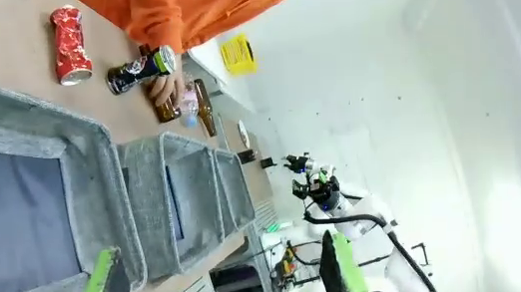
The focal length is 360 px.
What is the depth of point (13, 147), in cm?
38.1
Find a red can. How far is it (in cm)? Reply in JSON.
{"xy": [74, 66], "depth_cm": 50.3}
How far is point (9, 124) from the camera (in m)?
0.367
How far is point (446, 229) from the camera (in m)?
2.870
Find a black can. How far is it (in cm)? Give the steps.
Location: (156, 64)
Opposite edges: (109, 85), (174, 56)
Apparent span = sqrt((174 - 109)^2 + (85 - 56)^2) = 71 px
Real span ≈ 13.4 cm
Depth = focal length * real span / apparent span = 360 * 13.4 / 71 = 67.9 cm
